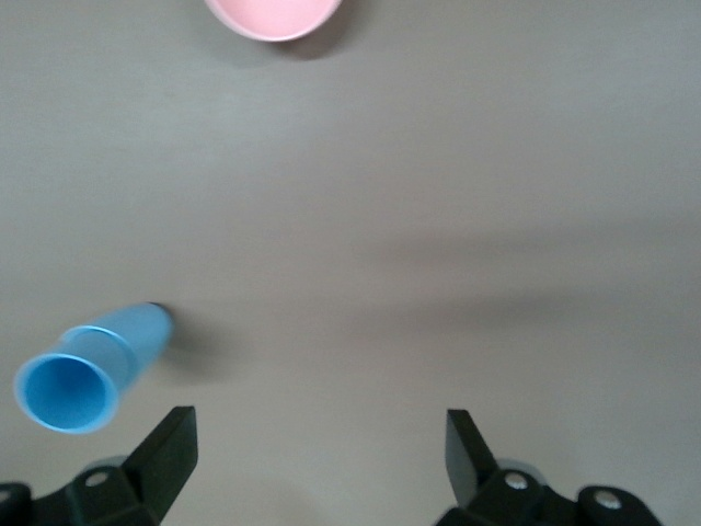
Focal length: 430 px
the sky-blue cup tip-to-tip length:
7 inches.
